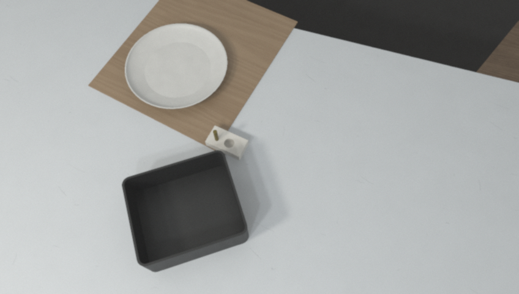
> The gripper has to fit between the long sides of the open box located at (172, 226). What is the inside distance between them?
5.2 inches
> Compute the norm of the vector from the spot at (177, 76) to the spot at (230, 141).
6.7 inches
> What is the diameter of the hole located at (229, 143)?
0.7 inches
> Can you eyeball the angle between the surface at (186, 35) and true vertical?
69°
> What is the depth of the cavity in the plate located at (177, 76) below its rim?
0.6 inches
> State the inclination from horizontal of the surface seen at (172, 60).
0°
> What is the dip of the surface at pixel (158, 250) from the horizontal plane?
0°
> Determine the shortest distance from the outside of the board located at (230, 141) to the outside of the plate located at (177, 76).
2.1 inches
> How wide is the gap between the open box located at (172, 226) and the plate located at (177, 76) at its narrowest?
4.5 inches
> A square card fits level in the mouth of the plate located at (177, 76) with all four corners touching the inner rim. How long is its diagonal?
7.2 inches
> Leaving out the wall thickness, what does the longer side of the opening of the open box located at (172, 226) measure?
6.1 inches
